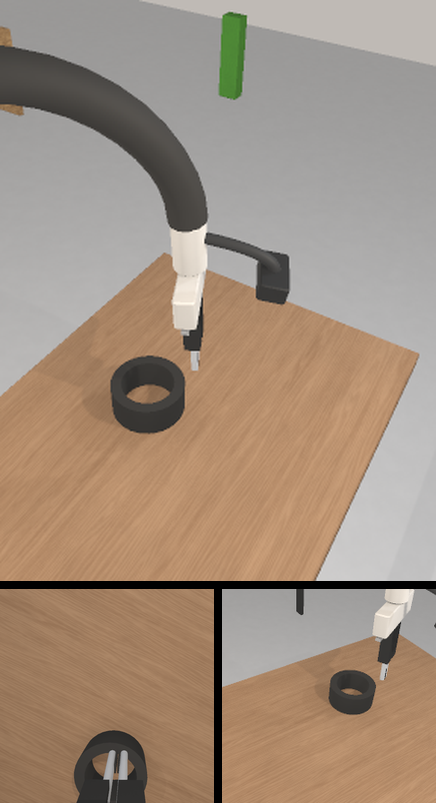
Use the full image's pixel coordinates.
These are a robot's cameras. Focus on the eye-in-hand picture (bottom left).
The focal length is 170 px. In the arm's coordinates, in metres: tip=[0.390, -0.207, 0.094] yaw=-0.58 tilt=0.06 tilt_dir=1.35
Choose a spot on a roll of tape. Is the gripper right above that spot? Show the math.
Roll of tape: at (105, 746)
Going straight down, the gripper lands at: (123, 721)
Error right in the picture ≈ -0.023 m
Error up in the picture ≈ -0.021 m
Picture right, in the arm's axes = (cos(yaw), sin(yaw)) = (cos(-0.58), sin(-0.58)) = (0.836, -0.548)
Picture up, in the arm's axes = (-sin(yaw), cos(yaw)) = (0.548, 0.836)
Move = error right · picture right + error up · picture up = -0.023 · (0.836, -0.548) + (-0.021) · (0.548, 0.836) = (-0.031, -0.005) m
Target = tip + move = (0.390, -0.207) + (-0.031, -0.005) = (0.359, -0.212) m
Distance to move = √((-0.031)² + (-0.005)²) = 0.031 m
Lined up (within 0.02 m)? 0.031 ≥ 0.02, so no
